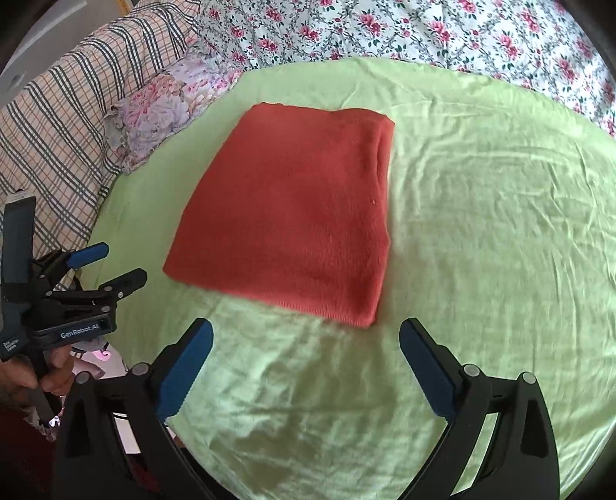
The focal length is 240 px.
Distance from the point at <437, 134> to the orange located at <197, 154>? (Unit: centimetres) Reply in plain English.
I don't see any orange in this image.

What's the camera's distance to the green sheet located at <481, 230>? (Unit: centimetres) Reply in plain English.
From where the picture was taken, the green sheet located at <481, 230> is about 18.2 cm away.

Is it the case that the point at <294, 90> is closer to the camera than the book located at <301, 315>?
I can't spot any book.

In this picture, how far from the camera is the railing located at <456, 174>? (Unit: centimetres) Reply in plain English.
No railing in view, so I can't say.

